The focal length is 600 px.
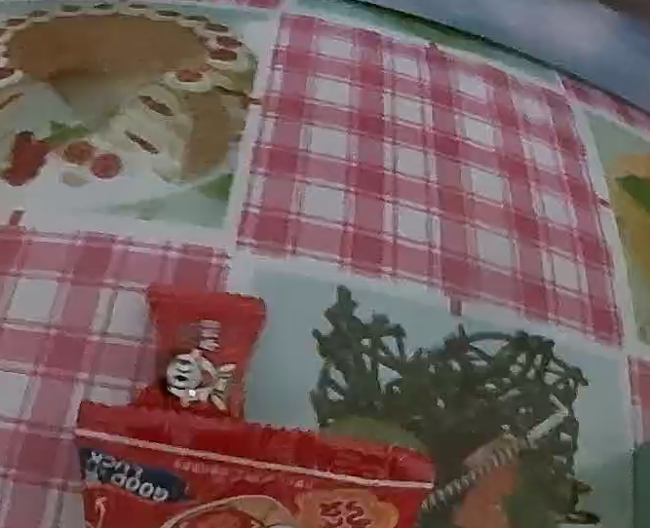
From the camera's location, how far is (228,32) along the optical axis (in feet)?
0.709

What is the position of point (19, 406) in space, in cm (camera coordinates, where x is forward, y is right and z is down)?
(12.5, -7.2, 3.1)

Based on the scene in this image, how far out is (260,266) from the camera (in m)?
0.159

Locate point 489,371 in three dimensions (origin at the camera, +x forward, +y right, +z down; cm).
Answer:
(15.8, 4.5, 2.7)

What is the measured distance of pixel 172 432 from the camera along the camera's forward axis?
0.091 metres

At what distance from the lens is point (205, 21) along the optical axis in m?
0.219

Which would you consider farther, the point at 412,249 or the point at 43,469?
the point at 412,249

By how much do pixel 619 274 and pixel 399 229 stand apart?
8.3 centimetres

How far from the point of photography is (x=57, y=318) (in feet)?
0.457

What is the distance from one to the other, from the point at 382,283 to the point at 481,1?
15.6cm

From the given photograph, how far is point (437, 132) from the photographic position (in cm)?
20.7

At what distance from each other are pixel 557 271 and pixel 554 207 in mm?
28

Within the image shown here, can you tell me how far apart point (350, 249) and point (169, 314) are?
5.5 centimetres

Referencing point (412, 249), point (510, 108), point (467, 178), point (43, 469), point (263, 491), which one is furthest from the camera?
point (510, 108)

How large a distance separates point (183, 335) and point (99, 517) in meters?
0.053

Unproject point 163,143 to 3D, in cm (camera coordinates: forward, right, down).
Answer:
(17.8, -4.7, -3.9)

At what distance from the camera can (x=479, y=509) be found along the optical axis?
0.445 ft

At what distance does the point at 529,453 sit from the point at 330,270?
72 mm

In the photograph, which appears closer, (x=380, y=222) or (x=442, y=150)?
(x=380, y=222)

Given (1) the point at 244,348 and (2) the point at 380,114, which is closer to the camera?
(1) the point at 244,348

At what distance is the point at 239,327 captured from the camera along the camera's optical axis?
139 millimetres

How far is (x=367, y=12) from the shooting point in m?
0.245

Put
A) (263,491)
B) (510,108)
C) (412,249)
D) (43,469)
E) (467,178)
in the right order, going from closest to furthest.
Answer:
1. (263,491)
2. (43,469)
3. (412,249)
4. (467,178)
5. (510,108)
